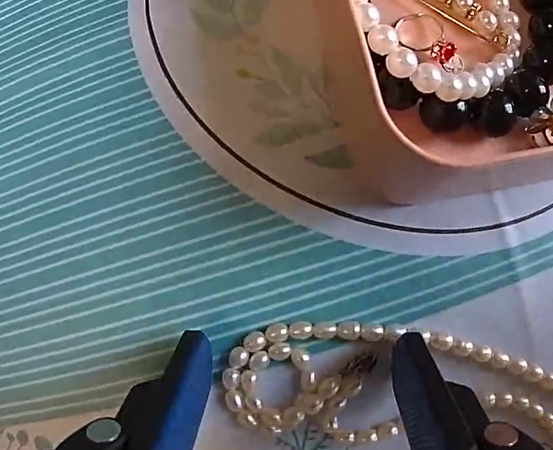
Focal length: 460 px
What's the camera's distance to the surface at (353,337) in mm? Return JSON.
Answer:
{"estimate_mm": 127}
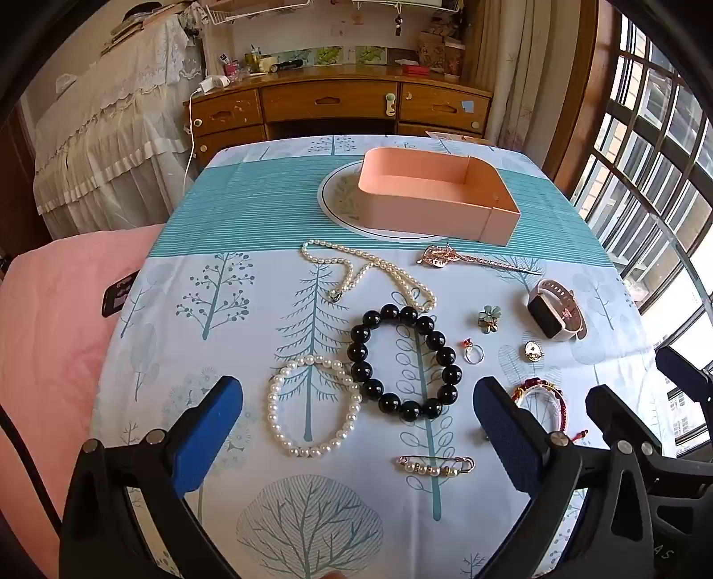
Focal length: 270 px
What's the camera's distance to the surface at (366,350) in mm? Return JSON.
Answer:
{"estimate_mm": 204}
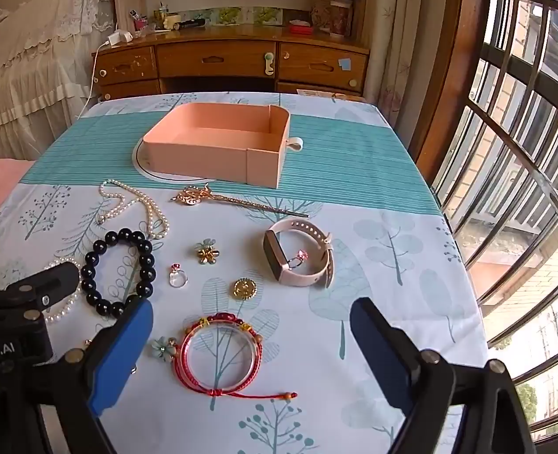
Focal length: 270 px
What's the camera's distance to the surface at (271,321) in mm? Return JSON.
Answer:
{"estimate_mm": 205}
